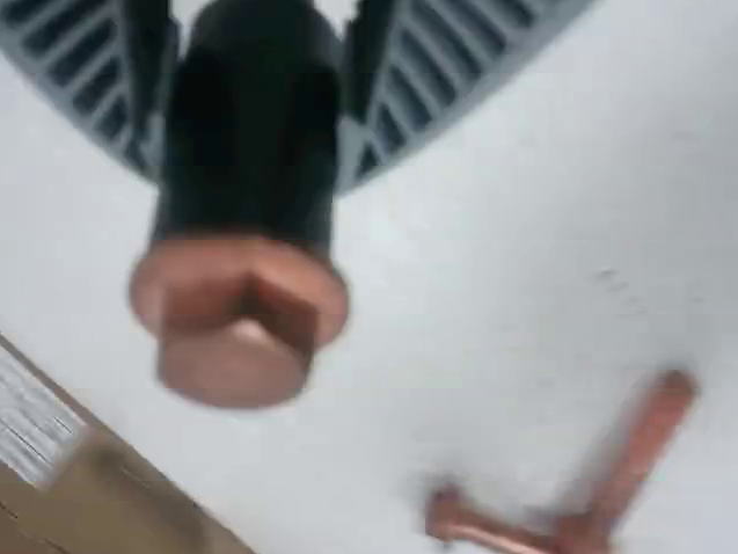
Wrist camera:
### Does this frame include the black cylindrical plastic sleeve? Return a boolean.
true

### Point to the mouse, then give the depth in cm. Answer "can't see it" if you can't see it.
can't see it

